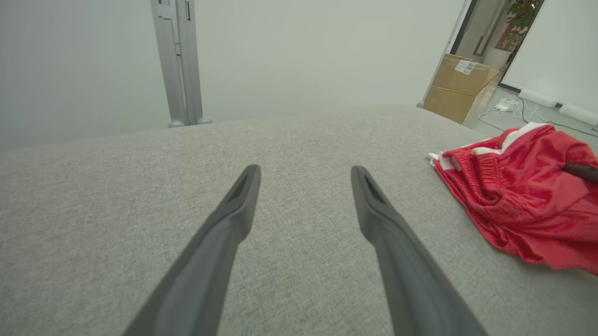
### What's the z-distance of the grey post @ (x=180, y=60) from the camera?
approximately 504 millimetres

### Kindly provide the distance between the garment @ (x=518, y=200) and the grey post @ (x=180, y=60).
approximately 613 millimetres

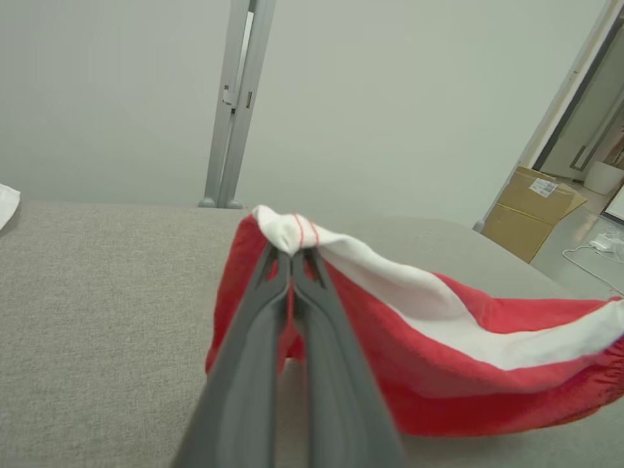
### What's the z-distance of the point at (x=193, y=138) from the camera?
approximately 653 millimetres

### Kindly provide the distance between the point at (x=82, y=32) and the cardboard box @ (x=532, y=207).
approximately 1632 millimetres

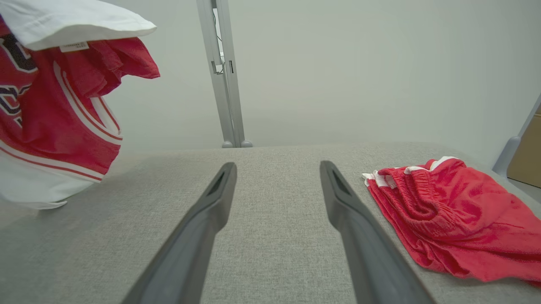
### What's the z-distance of the garment @ (x=51, y=114) from the camera?
approximately 239 millimetres

### Kindly provide the distance between the point at (x=234, y=232) and the point at (x=42, y=129).
approximately 262 millimetres

